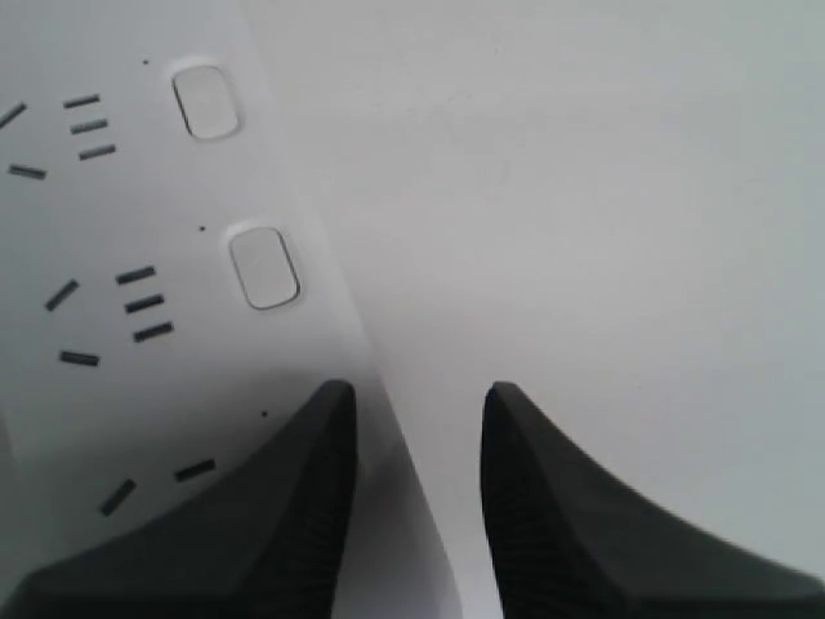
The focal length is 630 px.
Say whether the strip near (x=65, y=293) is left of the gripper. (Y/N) Y
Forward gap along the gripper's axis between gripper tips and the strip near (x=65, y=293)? About 0.7 inches
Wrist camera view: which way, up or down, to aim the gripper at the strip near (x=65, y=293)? Up
